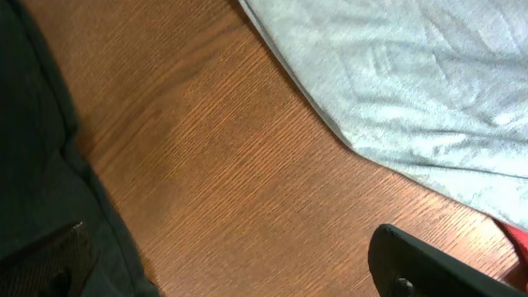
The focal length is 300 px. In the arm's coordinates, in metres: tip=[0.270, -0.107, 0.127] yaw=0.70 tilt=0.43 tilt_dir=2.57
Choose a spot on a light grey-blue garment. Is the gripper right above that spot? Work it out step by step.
Light grey-blue garment: at (397, 35)
Going straight down, the gripper lands at: (254, 169)
Gap right in the image ≈ 0.098 m
Gap up in the image ≈ 0.096 m
Image right, in the arm's axes = (cos(yaw), sin(yaw)) = (cos(0.70), sin(0.70)) = (0.765, 0.644)
Image up, in the arm's axes = (-sin(yaw), cos(yaw)) = (-0.644, 0.765)
Move = gap right × image right + gap up × image up = 0.098 × (0.765, 0.644) + 0.096 × (-0.644, 0.765) = (0.013, 0.137) m
Goal = tip + move = (0.270, -0.107) + (0.013, 0.137) = (0.283, 0.030) m
Distance to move = √(0.013² + 0.137²) = 0.138 m
Lined up (within 0.02 m)? 0.138 ≥ 0.02, so no
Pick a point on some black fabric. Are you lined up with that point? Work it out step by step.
Black fabric: at (17, 185)
Going straight down, the gripper lands at: (254, 169)
Gap right in the image ≈ -0.202 m
Gap up in the image ≈ -0.019 m
Image right, in the arm's axes = (cos(yaw), sin(yaw)) = (cos(0.70), sin(0.70)) = (0.765, 0.644)
Image up, in the arm's axes = (-sin(yaw), cos(yaw)) = (-0.644, 0.765)
Move = gap right × image right + gap up × image up = -0.202 × (0.765, 0.644) + (-0.019) × (-0.644, 0.765) = (-0.142, -0.145) m
Goal = tip + move = (0.270, -0.107) + (-0.142, -0.145) = (0.128, -0.252) m
Distance to move = √((-0.142)² + (-0.145)²) = 0.203 m
Lined up (within 0.02 m)? 0.203 ≥ 0.02, so no
